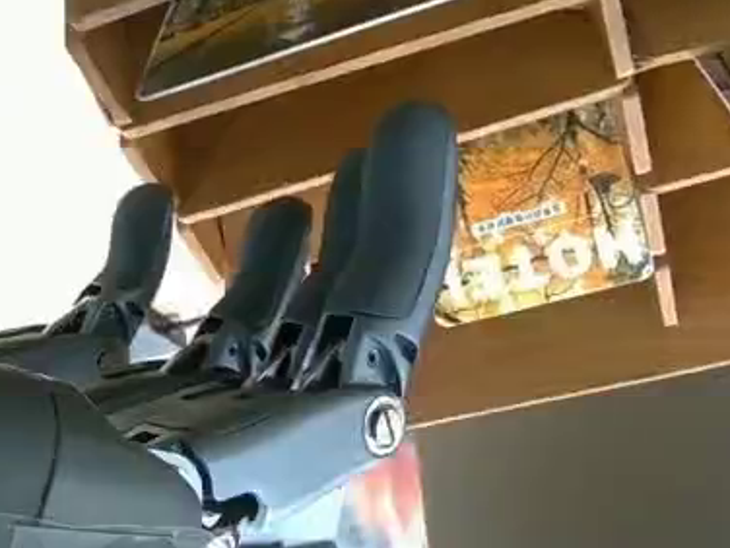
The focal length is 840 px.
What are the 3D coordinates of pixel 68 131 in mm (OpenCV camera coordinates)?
(-114, -55, 315)

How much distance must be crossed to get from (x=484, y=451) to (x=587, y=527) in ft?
0.16

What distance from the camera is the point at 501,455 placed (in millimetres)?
337

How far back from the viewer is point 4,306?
0.47 meters

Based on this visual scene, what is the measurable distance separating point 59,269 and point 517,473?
25.5 cm

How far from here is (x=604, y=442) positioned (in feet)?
1.09

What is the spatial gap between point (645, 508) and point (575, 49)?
197 mm

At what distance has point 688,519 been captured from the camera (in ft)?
1.00

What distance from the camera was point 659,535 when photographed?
1.002 ft

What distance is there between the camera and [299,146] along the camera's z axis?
0.605 ft

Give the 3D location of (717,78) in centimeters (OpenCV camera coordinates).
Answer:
(6.7, -3.7, 16.0)

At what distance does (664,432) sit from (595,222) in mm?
157

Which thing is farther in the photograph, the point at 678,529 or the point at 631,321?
the point at 678,529

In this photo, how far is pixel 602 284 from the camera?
20.3 centimetres

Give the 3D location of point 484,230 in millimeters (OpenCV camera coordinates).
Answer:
(28, -11, 205)

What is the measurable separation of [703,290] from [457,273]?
68 mm

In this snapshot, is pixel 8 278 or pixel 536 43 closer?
pixel 536 43

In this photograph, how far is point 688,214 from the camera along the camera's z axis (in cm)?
23.3

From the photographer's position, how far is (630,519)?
0.31 meters

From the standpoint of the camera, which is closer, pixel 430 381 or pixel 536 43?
pixel 536 43

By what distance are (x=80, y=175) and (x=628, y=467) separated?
24.7 cm

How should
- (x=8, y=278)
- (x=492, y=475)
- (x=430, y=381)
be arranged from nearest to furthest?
(x=430, y=381) < (x=492, y=475) < (x=8, y=278)

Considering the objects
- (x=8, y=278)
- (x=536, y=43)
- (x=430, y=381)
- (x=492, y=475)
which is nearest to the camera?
(x=536, y=43)
